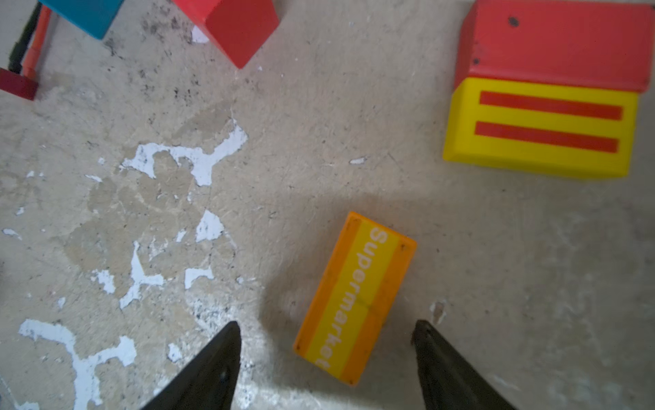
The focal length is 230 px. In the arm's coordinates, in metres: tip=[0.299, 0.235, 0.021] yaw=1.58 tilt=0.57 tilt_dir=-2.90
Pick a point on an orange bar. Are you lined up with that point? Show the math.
Orange bar: at (354, 298)
Spot straight below the gripper: (324, 335)
Offset right in the image ~ 0.012 m
Offset up in the image ~ 0.015 m
Image right, in the arm's axes = (cos(yaw), sin(yaw)) = (cos(1.58), sin(1.58)) = (-0.009, 1.000)
Image up, in the arm's axes = (-sin(yaw), cos(yaw)) = (-1.000, -0.009)
Move = offset right * image right + offset up * image up = 0.012 * (-0.009, 1.000) + 0.015 * (-1.000, -0.009) = (-0.015, 0.012) m
New position = tip + move = (0.299, 0.235) + (-0.015, 0.012) = (0.284, 0.247) m
Distance to move = sqrt((-0.015)**2 + 0.012**2) = 0.019 m
Lined up (within 0.02 m)? 0.019 < 0.02, so yes
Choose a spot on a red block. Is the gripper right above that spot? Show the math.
Red block: at (556, 43)
Spot straight below the gripper: (324, 335)
Offset right in the image ~ 0.086 m
Offset up in the image ~ 0.102 m
Image right, in the arm's axes = (cos(yaw), sin(yaw)) = (cos(1.58), sin(1.58)) = (-0.009, 1.000)
Image up, in the arm's axes = (-sin(yaw), cos(yaw)) = (-1.000, -0.009)
Move = offset right * image right + offset up * image up = 0.086 * (-0.009, 1.000) + 0.102 * (-1.000, -0.009) = (-0.103, 0.085) m
New position = tip + move = (0.299, 0.235) + (-0.103, 0.085) = (0.196, 0.320) m
Distance to move = sqrt((-0.103)**2 + 0.085**2) = 0.134 m
Lined up (within 0.02 m)? 0.134 >= 0.02, so no
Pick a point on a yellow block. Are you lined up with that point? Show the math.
Yellow block: at (538, 131)
Spot straight below the gripper: (324, 335)
Offset right in the image ~ 0.079 m
Offset up in the image ~ 0.073 m
Image right, in the arm's axes = (cos(yaw), sin(yaw)) = (cos(1.58), sin(1.58)) = (-0.009, 1.000)
Image up, in the arm's axes = (-sin(yaw), cos(yaw)) = (-1.000, -0.009)
Move = offset right * image right + offset up * image up = 0.079 * (-0.009, 1.000) + 0.073 * (-1.000, -0.009) = (-0.074, 0.078) m
New position = tip + move = (0.299, 0.235) + (-0.074, 0.078) = (0.225, 0.313) m
Distance to move = sqrt((-0.074)**2 + 0.078**2) = 0.108 m
Lined up (within 0.02 m)? 0.108 >= 0.02, so no
